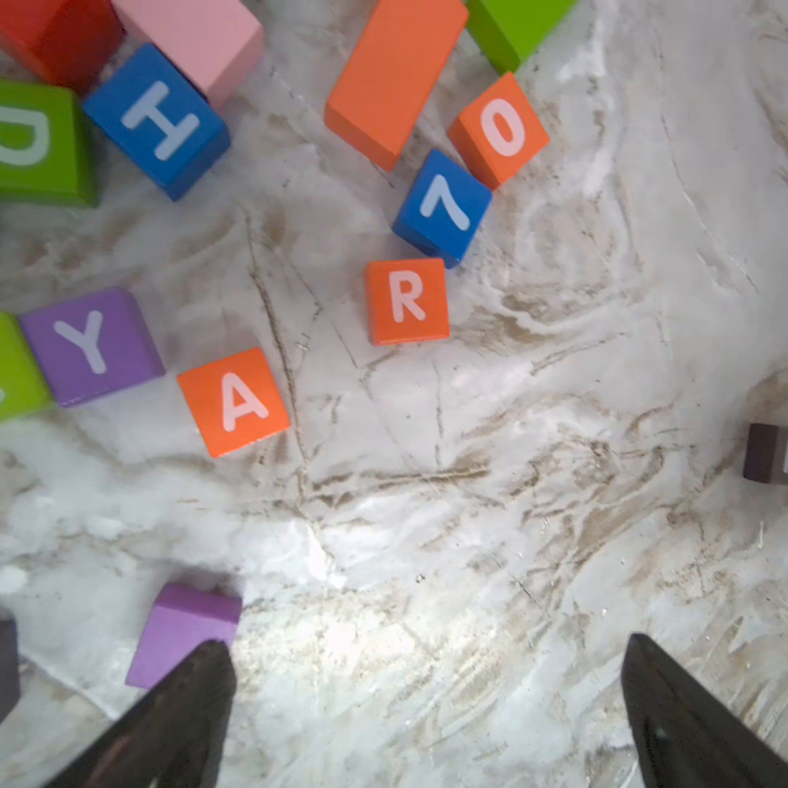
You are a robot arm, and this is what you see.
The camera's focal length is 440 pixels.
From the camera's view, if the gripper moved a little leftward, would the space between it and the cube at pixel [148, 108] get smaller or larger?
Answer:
smaller
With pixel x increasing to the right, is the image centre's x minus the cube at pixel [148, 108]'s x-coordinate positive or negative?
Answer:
positive
